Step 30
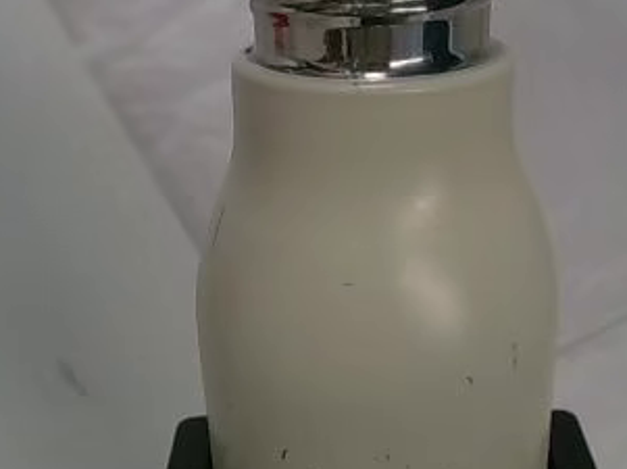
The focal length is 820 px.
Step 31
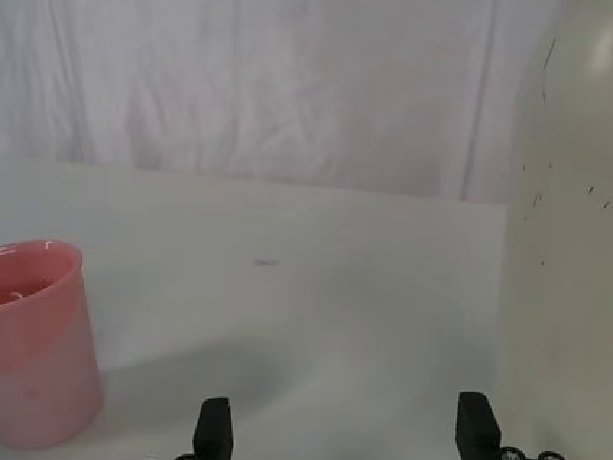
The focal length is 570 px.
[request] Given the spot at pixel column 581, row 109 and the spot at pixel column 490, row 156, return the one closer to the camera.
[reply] the spot at pixel column 581, row 109
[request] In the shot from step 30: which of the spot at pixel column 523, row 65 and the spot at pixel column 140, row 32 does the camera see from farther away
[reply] the spot at pixel column 140, row 32
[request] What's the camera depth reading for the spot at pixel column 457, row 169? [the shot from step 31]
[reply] 571 mm
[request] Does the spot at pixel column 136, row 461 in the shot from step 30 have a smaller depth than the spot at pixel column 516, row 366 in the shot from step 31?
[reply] nope
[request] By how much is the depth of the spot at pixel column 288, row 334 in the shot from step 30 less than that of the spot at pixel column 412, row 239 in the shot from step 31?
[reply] 317 mm
